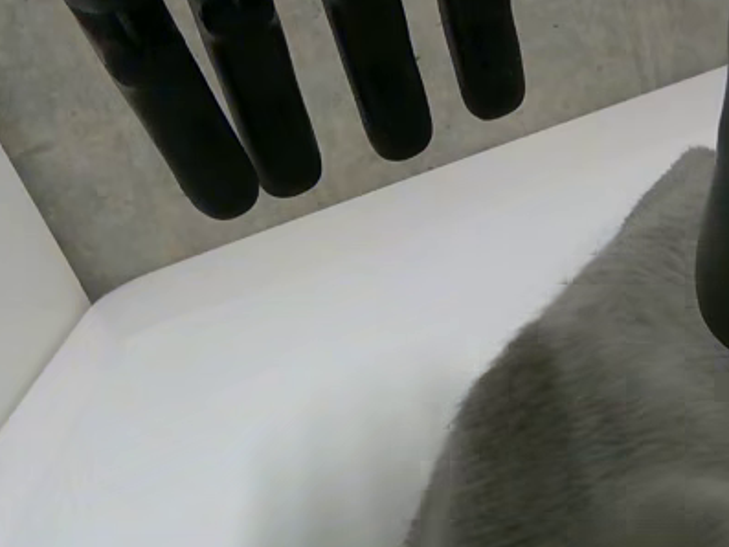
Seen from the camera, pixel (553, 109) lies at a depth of 66.2 centimetres.
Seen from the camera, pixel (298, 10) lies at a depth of 62.1 centimetres.
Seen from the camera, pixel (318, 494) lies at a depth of 28.3 centimetres.
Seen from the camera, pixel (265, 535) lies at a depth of 27.5 centimetres.
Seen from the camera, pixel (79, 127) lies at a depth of 64.9 centimetres.
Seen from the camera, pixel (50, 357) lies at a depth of 57.7 centimetres.
